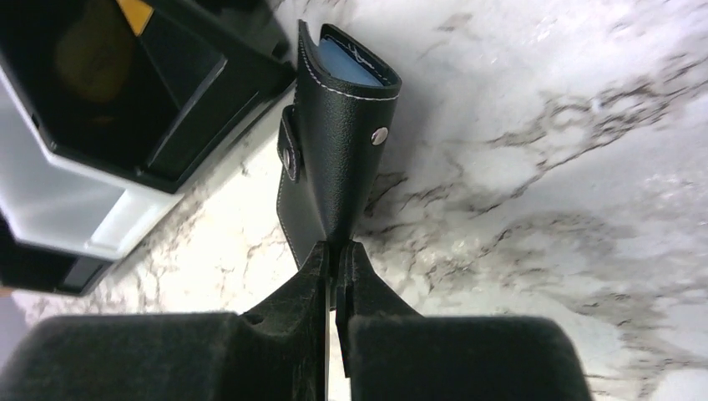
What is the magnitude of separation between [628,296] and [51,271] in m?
0.45

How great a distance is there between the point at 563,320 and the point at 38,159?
36.2 centimetres

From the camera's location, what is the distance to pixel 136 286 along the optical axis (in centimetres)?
36.0

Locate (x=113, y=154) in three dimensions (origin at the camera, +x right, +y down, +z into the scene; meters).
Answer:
(-0.135, -0.027, 0.199)

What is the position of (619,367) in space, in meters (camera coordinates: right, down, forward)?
(0.108, 0.067, 0.147)

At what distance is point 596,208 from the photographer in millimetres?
135

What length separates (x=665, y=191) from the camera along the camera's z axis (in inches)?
4.84

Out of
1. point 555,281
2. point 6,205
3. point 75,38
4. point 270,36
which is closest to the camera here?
point 555,281

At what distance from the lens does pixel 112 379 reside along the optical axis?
3.0 centimetres

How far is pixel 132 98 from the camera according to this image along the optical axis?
224mm

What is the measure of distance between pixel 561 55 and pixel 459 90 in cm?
3.8

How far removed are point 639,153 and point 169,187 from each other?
0.759ft

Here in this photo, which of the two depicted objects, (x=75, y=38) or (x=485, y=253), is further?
(x=75, y=38)

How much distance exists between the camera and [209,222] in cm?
26.4

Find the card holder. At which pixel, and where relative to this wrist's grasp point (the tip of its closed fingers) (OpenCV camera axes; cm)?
(335, 167), offset (-0.1, -3.0, -2.5)

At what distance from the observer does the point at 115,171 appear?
200 mm

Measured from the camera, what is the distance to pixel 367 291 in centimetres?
9.1

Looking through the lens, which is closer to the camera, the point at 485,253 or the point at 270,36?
the point at 485,253
